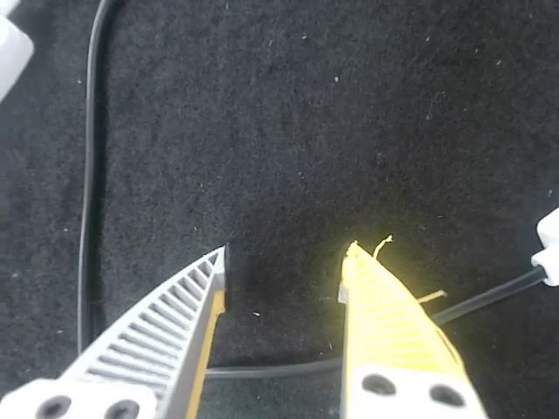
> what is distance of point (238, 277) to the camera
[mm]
136 mm
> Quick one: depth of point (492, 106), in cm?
14 cm
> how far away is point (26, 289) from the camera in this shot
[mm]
133 mm
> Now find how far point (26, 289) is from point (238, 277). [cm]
7 cm
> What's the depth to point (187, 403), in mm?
78 mm
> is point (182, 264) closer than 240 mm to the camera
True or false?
true
